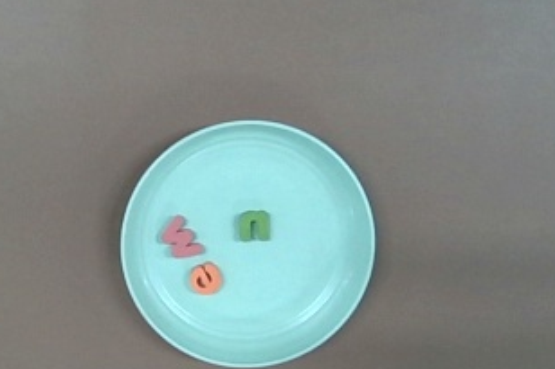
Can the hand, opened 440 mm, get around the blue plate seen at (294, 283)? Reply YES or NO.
YES
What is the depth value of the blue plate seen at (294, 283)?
572 mm
